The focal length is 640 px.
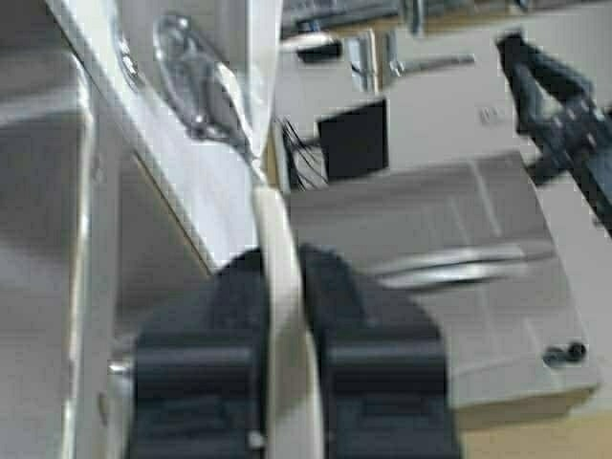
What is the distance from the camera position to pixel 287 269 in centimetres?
11.7

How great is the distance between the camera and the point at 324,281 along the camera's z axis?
10.7 cm

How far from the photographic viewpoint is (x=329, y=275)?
0.109 m

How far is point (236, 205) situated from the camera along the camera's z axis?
0.734m

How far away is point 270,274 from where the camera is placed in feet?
0.381
